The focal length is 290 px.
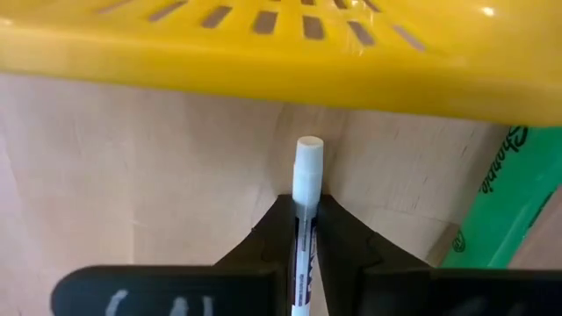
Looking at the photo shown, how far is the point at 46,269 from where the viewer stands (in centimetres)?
10.2

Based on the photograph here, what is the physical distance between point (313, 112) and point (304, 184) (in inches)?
0.84

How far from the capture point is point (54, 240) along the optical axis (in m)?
0.093

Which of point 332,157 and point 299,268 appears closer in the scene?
point 332,157

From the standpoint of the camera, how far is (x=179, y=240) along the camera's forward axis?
91mm

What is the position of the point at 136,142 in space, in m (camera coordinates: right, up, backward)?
(-0.038, 0.005, -0.074)

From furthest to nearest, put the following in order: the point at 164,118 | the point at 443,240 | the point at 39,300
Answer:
the point at 39,300, the point at 443,240, the point at 164,118

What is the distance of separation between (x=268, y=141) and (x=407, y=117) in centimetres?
3.5

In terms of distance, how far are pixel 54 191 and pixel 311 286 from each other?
0.089 metres

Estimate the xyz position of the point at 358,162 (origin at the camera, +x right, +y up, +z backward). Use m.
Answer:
(0.020, -0.001, -0.076)

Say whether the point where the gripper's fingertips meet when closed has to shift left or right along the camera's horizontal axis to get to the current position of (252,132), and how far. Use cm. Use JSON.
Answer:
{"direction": "left", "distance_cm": 1.8}

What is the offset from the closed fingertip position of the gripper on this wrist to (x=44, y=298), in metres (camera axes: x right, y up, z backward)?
(-0.106, -0.036, -0.003)

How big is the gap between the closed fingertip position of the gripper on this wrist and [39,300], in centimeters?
11.6

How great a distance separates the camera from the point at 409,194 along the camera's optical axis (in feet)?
0.267

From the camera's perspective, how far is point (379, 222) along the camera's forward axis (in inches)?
3.48

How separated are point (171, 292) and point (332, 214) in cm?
5.7

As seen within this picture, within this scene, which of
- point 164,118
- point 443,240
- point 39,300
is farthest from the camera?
point 39,300

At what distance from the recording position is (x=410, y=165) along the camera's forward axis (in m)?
0.076

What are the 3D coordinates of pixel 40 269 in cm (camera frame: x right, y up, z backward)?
(-8.8, -4.0, -10.2)

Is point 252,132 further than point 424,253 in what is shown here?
No

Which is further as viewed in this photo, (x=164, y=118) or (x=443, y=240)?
(x=443, y=240)

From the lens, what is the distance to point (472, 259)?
0.309ft

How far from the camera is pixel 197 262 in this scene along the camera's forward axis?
97mm

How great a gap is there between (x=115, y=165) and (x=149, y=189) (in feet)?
0.036

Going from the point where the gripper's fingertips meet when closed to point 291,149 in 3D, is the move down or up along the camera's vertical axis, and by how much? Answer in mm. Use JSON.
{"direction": "up", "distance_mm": 22}

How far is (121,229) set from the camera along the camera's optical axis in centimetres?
9.0

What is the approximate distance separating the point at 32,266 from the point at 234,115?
3.88 inches
